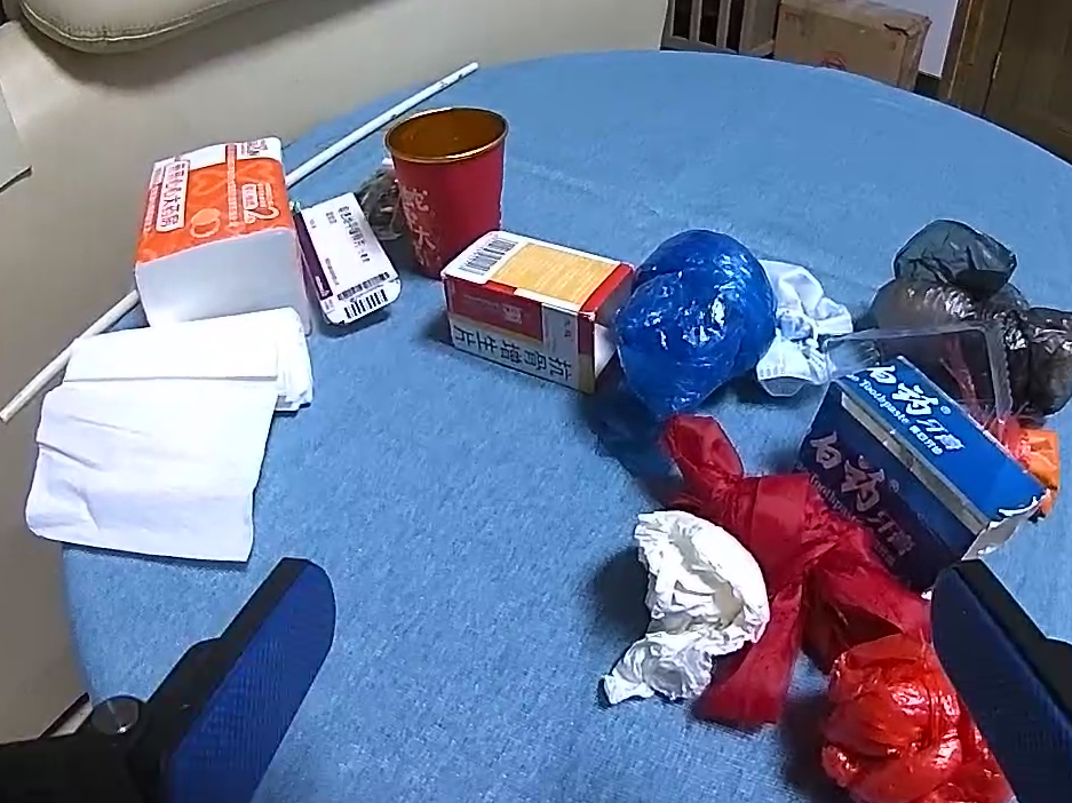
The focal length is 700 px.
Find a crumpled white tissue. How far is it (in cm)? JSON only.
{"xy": [693, 604], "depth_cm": 21.9}
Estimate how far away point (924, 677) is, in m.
0.19
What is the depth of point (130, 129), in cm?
42.8
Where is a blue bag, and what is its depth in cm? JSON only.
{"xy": [699, 318], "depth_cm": 29.1}
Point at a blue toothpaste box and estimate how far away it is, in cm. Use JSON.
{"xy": [916, 461], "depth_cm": 24.2}
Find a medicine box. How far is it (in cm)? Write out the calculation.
Pixel: (533, 307)
Edge pixels: (510, 367), (544, 241)
Span in pixels = √((544 − 510)² + (367 − 241)²) = 131 px
True span ≈ 6.5 cm
Depth = focal length × true span ÷ span in pixels = 700 × 6.5 ÷ 131 = 34.7 cm
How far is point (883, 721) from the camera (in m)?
0.18
